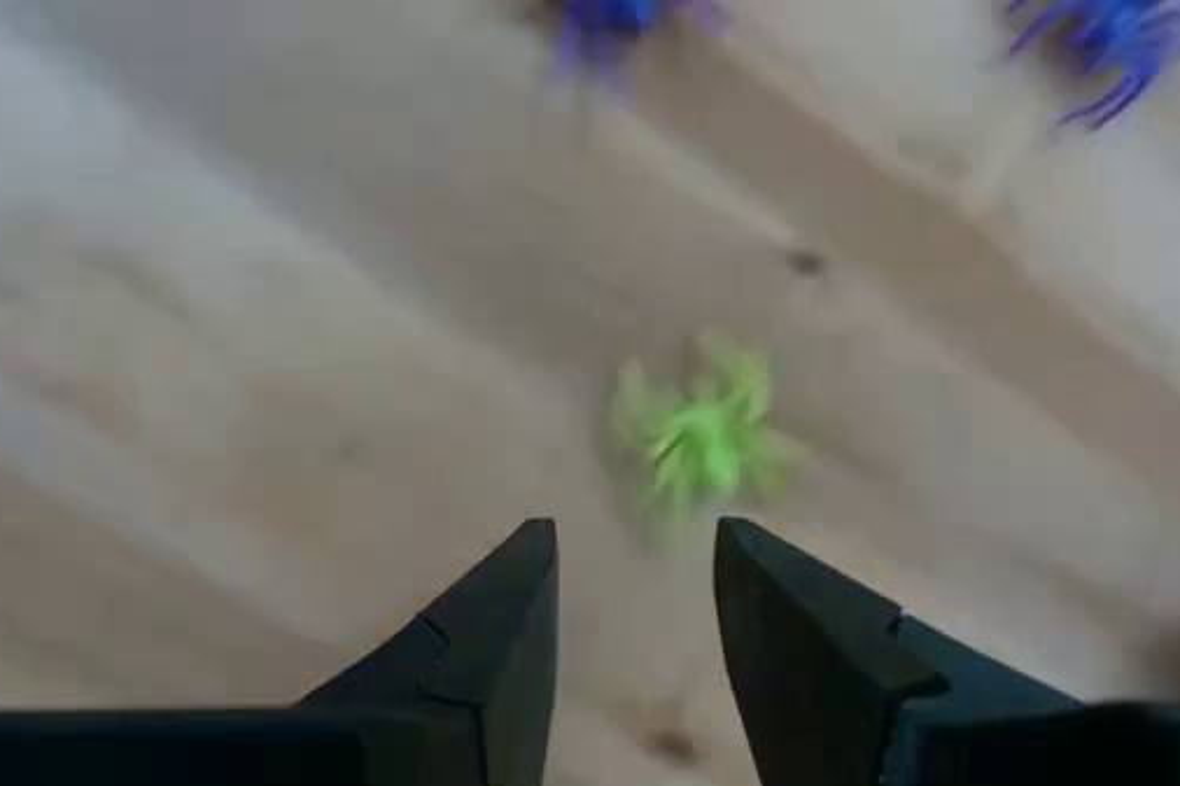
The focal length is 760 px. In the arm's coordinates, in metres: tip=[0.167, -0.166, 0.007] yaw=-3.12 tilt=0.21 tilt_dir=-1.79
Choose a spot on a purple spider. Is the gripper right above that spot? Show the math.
Purple spider: pixel (1125, 45)
Where the gripper would land: (629, 506)
Offset right in the picture ≈ 0.083 m
Offset up in the picture ≈ 0.078 m
Picture right, in the arm's axes = (cos(yaw), sin(yaw)) = (cos(-3.12), sin(-3.12)) = (-1.000, -0.022)
Picture up, in the arm's axes = (-sin(yaw), cos(yaw)) = (0.022, -1.000)
Move = offset right * picture right + offset up * picture up = 0.083 * (-1.000, -0.022) + 0.078 * (0.022, -1.000) = (-0.081, -0.080) m
Goal = tip + move = (0.167, -0.166) + (-0.081, -0.080) = (0.086, -0.246) m
Length of the move = sqrt((-0.081)^2 + (-0.080)^2) = 0.114 m
Lined up (within 0.02 m)? 0.114 >= 0.02, so no
